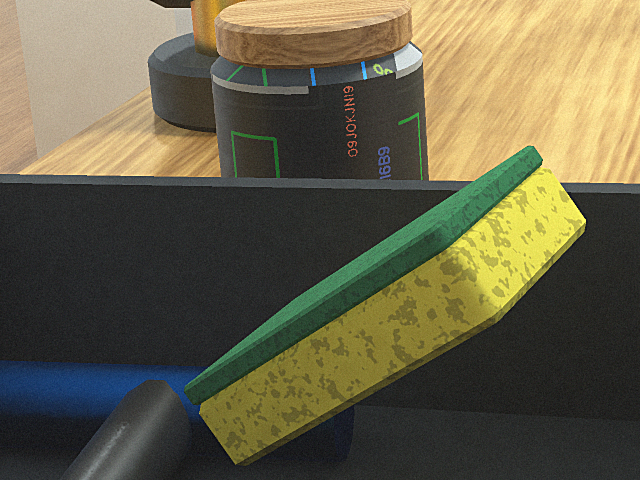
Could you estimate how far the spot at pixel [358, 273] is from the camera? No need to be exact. 36 centimeters
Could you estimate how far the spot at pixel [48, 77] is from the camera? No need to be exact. 288 centimeters
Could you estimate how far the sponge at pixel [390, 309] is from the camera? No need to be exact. 35 centimeters
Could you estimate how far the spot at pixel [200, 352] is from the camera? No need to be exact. 49 centimeters
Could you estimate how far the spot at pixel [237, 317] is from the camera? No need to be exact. 48 centimeters
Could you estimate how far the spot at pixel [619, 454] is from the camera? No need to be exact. 44 centimeters
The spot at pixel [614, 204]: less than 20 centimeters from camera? no
